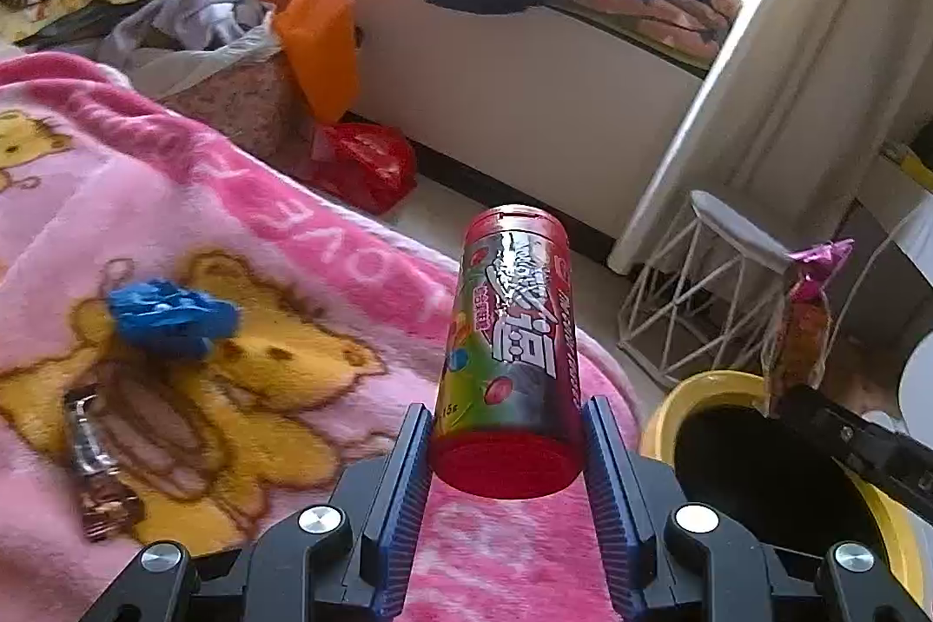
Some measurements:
> Can you measure the red candy tube at [512, 348] to the bin at [709, 393] (cm)? Leave out the unit.
31.0
> Can you measure the blue crumpled scrap at [170, 317] to the dark wrapper at [95, 470] (cm)? Leave out the unit.
9.2
> Find the depth of the dark wrapper. Report lengths in cm. Leave out the unit.
17.3
> Check whether the width of the red candy tube is under 2 cm.
nope
